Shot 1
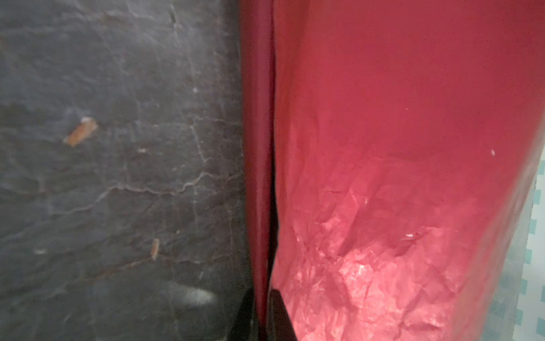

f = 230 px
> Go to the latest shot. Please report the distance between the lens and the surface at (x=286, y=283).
about 0.107 metres
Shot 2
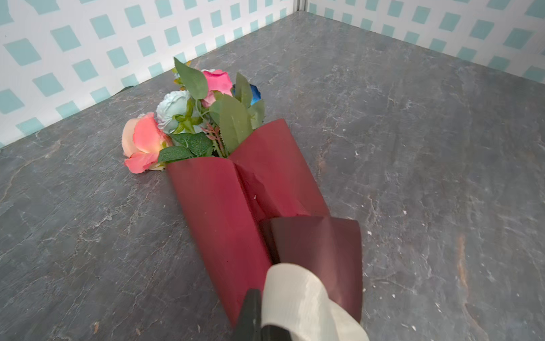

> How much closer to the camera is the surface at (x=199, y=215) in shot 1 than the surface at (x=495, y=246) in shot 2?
0.166 metres
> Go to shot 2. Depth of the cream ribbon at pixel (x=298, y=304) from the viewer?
about 0.076 metres
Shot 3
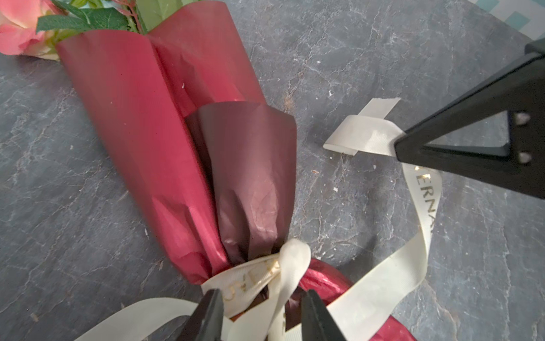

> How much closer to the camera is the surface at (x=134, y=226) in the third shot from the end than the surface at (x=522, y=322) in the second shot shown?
0.137 metres
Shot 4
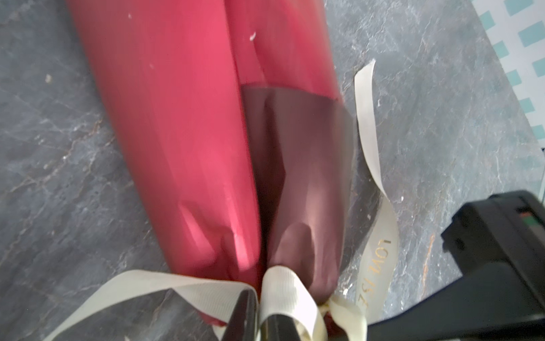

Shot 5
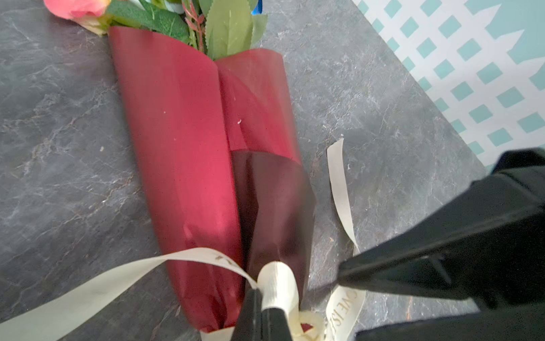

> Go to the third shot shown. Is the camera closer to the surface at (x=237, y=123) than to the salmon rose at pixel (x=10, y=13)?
yes
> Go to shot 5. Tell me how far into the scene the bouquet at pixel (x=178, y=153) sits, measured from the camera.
about 0.143 metres
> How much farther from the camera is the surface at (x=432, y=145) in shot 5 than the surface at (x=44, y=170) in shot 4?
0.326 metres
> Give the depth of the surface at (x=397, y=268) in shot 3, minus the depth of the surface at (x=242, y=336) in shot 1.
0.102 metres
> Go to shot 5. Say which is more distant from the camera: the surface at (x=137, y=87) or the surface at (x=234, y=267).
the surface at (x=137, y=87)
